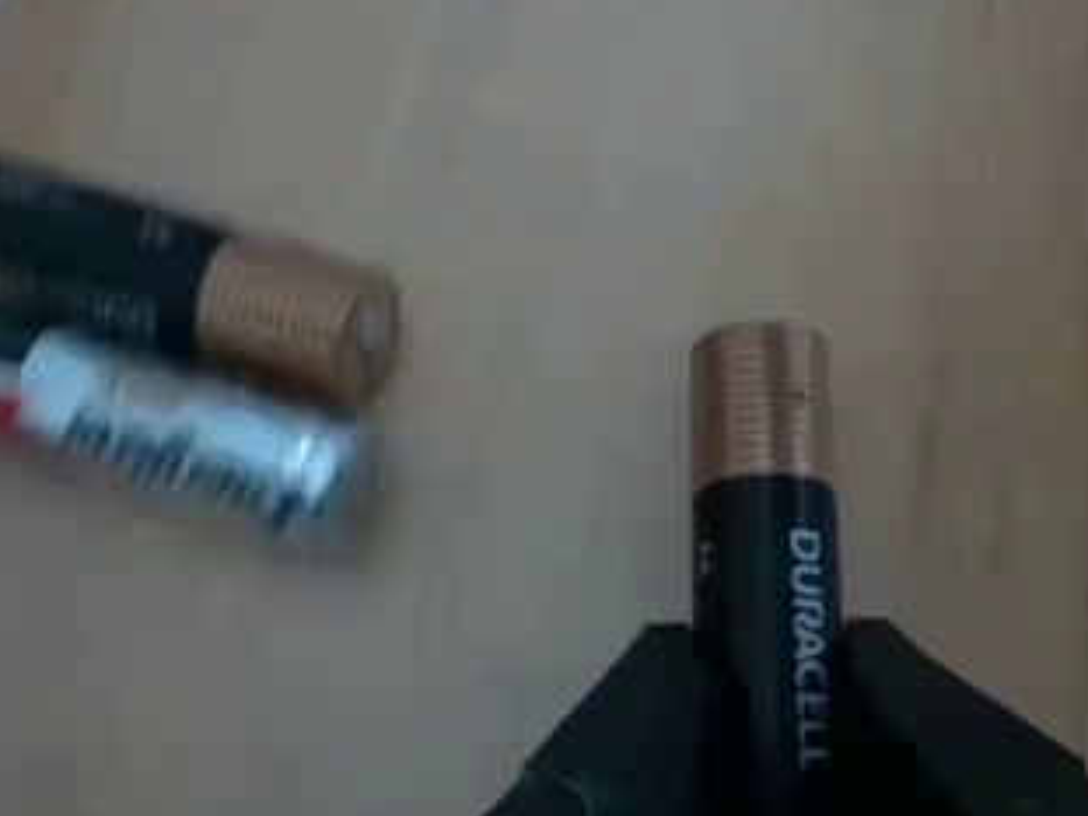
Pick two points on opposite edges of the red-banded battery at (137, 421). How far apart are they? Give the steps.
Real size ≈ 1.2 cm
Edges: (119, 473), (159, 361)
Apparent size = sqrt((159 - 119)^2 + (473 - 361)^2) = 119 px
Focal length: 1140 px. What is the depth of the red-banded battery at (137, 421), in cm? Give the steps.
Distance from the camera = focal length * real size / apparent size = 1140 * 1.2 / 119 = 11.5 cm
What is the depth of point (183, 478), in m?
0.110
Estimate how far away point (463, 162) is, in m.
0.131
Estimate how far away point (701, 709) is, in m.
0.088
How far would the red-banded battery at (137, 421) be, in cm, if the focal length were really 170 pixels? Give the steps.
Distance from the camera = focal length * real size / apparent size = 170 * 1.2 / 119 = 1.7 cm
